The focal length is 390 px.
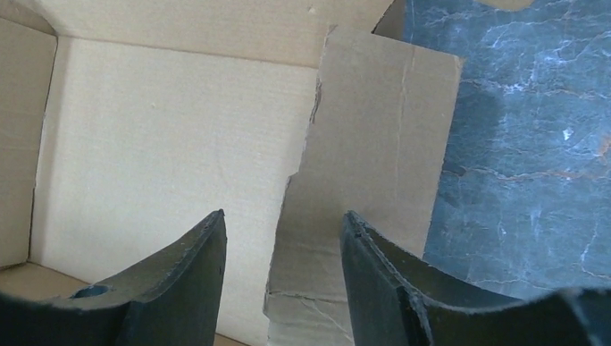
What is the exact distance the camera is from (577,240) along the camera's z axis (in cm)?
19.7

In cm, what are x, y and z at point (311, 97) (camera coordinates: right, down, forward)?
(0.3, -4.6, 23.5)

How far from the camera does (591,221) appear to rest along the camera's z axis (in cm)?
19.6

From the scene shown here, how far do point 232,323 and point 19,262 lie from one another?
0.591 ft

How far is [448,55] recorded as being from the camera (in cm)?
15.8

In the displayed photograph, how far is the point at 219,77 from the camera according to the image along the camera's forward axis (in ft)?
0.83

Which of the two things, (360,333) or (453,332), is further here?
(360,333)

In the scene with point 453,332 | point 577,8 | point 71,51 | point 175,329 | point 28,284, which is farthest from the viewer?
point 71,51

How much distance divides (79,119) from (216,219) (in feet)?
0.71

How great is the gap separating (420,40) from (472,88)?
0.127ft

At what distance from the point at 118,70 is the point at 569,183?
0.29 metres

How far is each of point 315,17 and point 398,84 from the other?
72mm

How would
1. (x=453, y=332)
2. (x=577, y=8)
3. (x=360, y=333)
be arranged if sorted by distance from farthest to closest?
(x=577, y=8) → (x=360, y=333) → (x=453, y=332)

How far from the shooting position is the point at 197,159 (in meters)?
0.26

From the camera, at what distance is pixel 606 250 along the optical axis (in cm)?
19.4

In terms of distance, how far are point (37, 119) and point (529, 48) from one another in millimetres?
328

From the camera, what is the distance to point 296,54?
0.750 ft

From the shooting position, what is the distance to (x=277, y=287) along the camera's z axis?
15.2 cm

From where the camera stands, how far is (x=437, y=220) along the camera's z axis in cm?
21.5

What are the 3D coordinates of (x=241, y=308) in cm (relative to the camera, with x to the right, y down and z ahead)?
(-4.1, 8.7, 24.5)

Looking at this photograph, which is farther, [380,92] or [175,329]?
[380,92]

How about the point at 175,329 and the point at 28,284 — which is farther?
the point at 28,284

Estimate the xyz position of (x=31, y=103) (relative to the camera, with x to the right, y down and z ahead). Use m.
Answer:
(-0.203, -0.052, 0.275)
